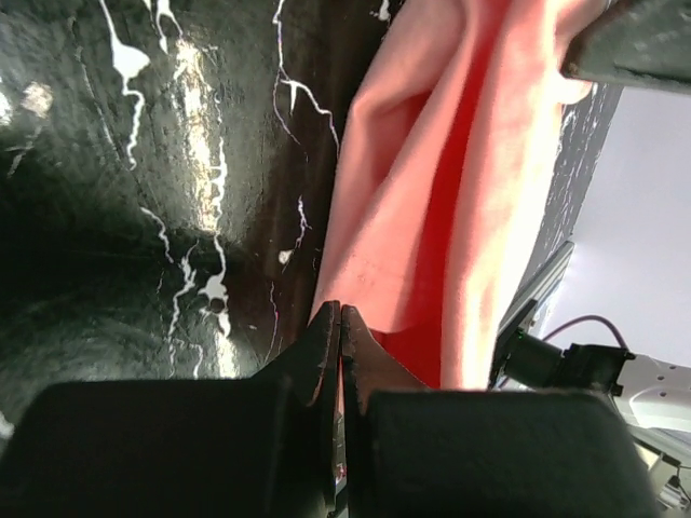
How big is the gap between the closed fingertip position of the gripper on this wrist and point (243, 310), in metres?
0.036

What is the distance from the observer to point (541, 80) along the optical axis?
5.13 inches

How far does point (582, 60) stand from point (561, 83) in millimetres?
11

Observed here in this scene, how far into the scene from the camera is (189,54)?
10.4 centimetres

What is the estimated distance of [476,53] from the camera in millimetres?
136

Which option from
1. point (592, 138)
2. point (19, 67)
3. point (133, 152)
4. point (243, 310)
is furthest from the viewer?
point (592, 138)

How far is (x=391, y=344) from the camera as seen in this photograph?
17.9 centimetres

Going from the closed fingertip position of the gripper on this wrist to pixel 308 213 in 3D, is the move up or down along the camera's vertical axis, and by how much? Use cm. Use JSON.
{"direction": "up", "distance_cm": 3.8}

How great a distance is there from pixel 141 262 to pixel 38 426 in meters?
0.090

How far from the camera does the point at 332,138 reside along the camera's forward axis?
0.511 ft

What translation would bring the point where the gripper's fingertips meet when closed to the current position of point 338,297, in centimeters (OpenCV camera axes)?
(-0.1, -0.6, 1.4)

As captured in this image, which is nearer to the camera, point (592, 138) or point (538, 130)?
point (538, 130)

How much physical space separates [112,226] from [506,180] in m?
0.117

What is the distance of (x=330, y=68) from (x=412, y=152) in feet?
0.131

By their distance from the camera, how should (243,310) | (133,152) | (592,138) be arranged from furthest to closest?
(592,138) → (243,310) → (133,152)

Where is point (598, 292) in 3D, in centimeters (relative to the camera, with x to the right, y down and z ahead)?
(46.0, 5.5, 76.4)

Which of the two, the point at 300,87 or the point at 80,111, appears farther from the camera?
the point at 300,87

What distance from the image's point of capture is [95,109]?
9.2cm

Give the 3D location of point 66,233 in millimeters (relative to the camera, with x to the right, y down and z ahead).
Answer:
(-65, -7, 97)

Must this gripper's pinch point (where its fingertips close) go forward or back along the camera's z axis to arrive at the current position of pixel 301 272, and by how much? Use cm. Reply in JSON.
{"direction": "forward", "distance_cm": 2.2}

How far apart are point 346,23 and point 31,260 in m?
0.117

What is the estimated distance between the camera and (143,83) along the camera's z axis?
98 mm

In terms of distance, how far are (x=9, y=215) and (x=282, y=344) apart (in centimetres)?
11.1

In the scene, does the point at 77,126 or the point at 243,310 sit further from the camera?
the point at 243,310

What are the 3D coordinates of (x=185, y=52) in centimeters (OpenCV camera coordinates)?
(-4.0, -5.2, 10.3)

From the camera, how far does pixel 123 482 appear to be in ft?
0.097

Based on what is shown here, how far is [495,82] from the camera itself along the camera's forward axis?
5.15 inches
